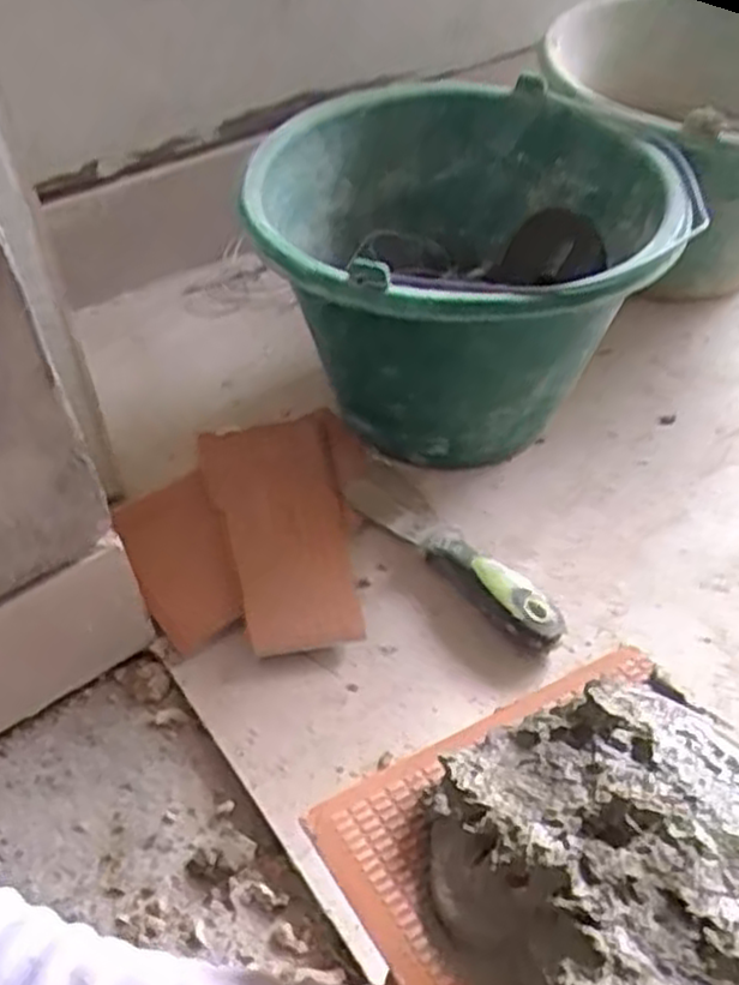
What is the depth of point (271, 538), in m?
0.598
